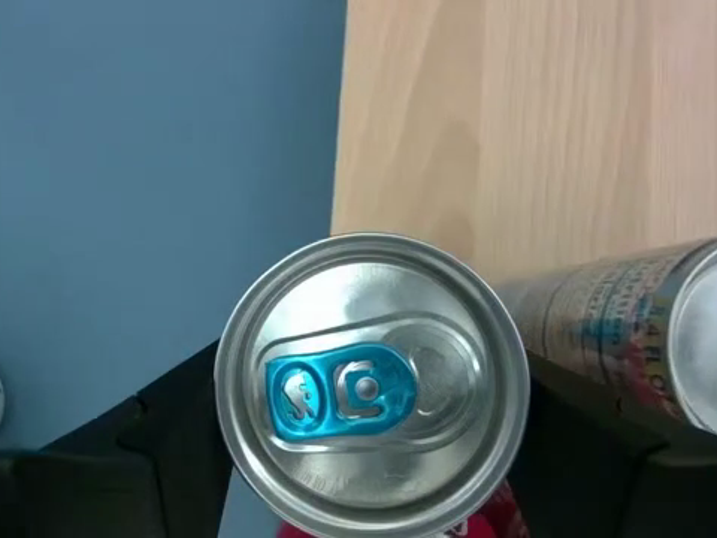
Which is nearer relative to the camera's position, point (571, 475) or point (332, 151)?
point (571, 475)

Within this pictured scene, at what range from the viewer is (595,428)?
7.0 cm

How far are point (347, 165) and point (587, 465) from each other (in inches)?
7.68

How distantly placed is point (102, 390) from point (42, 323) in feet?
0.180

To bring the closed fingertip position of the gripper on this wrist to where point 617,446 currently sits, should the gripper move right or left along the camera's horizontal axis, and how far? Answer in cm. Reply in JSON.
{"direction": "right", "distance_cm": 3.3}

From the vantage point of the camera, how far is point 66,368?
271mm

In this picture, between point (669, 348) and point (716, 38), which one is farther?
point (716, 38)

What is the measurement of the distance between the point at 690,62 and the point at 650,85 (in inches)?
0.95

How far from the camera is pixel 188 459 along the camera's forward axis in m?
0.071

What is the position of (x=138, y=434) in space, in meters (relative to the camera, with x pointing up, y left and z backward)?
(-0.022, 0.029, -0.061)

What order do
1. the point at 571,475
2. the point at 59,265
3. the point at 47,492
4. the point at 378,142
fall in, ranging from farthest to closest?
the point at 59,265 > the point at 378,142 > the point at 571,475 > the point at 47,492

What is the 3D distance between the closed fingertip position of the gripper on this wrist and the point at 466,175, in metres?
0.162

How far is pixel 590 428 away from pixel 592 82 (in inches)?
9.28

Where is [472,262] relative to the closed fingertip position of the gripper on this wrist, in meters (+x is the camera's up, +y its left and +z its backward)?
(0.023, -0.055, -0.134)

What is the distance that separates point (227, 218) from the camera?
285mm

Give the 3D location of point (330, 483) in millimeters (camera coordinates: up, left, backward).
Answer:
(-34, 5, -77)

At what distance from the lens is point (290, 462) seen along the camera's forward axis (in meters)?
0.077

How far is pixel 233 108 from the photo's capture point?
0.292 metres

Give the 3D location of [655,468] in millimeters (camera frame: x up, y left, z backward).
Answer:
(-24, -35, -60)

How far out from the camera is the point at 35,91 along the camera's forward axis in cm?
28.5

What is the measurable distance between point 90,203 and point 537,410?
0.931 ft

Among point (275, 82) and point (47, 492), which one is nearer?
point (47, 492)

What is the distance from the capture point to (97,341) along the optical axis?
0.274 metres

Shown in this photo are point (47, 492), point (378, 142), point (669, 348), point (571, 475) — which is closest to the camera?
point (47, 492)

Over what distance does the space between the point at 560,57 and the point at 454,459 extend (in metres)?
0.242

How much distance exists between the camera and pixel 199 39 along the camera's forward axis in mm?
294

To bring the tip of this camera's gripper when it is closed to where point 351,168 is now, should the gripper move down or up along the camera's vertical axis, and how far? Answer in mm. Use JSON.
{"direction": "up", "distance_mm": 71}
